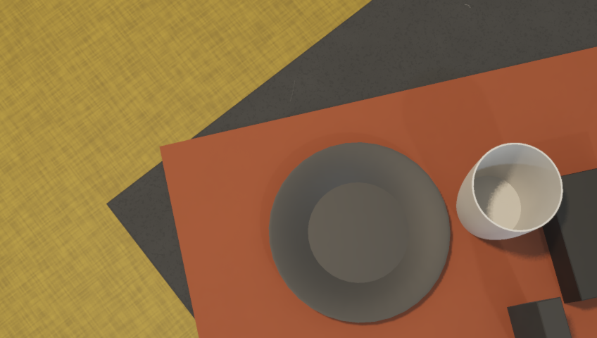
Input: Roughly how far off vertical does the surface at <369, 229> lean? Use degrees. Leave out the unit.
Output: 90
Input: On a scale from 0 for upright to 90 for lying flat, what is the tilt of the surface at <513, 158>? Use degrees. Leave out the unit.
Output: 2
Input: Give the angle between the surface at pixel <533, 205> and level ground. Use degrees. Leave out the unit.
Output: 85
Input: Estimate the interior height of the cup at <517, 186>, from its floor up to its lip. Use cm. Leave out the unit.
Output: 10.1
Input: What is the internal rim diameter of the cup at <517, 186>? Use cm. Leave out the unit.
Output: 7.5
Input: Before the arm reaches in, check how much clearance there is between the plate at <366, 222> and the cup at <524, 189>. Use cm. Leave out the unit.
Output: 1.0
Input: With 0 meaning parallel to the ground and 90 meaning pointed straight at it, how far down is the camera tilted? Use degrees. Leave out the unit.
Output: 78
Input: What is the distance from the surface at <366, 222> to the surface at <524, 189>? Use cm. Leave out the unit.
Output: 15.6
